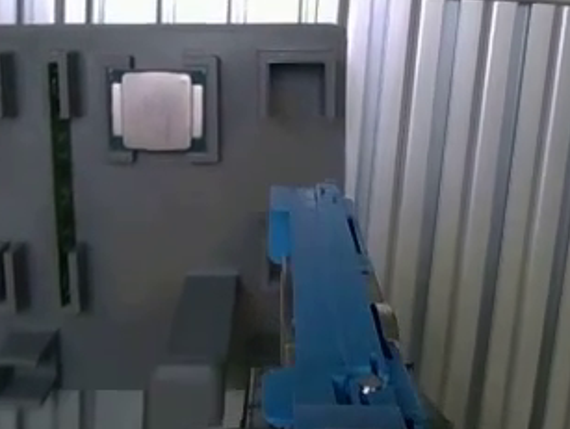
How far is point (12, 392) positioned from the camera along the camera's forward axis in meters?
0.408

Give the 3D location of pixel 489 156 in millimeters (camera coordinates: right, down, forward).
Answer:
(118, -34, 428)

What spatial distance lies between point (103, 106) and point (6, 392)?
0.546ft

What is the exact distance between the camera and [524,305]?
1.474 feet

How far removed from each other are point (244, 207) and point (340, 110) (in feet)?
0.251

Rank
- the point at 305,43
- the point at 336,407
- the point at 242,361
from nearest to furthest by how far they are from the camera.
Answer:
the point at 336,407 → the point at 305,43 → the point at 242,361

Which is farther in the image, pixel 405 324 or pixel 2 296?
pixel 405 324

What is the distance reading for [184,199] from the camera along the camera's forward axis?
0.414m

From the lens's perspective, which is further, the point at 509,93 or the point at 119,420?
the point at 119,420

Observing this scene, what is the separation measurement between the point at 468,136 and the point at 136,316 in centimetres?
21.9

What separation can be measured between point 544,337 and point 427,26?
20.0 centimetres

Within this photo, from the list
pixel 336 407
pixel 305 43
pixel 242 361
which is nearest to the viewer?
pixel 336 407

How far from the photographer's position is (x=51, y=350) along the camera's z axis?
420 mm

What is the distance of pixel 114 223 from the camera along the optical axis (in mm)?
416

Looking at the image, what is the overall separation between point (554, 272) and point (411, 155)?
11.4 centimetres

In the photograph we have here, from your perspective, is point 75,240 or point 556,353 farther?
point 556,353

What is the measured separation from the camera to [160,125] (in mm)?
394

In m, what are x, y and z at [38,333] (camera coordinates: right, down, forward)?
(-0.143, 0.069, 0.427)

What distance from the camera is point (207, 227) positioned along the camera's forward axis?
418mm

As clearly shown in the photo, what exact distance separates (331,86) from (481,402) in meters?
0.214

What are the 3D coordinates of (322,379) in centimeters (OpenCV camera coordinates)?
(0.7, 3.1, 13.9)

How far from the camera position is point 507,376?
457mm

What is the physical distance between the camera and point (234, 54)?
0.399 metres
